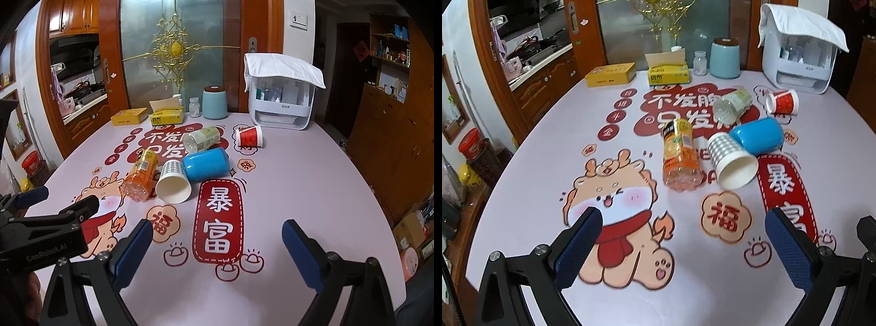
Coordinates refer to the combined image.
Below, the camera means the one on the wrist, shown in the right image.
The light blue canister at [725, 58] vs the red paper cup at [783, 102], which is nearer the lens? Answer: The red paper cup
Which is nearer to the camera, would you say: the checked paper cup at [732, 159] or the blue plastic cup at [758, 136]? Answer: The checked paper cup
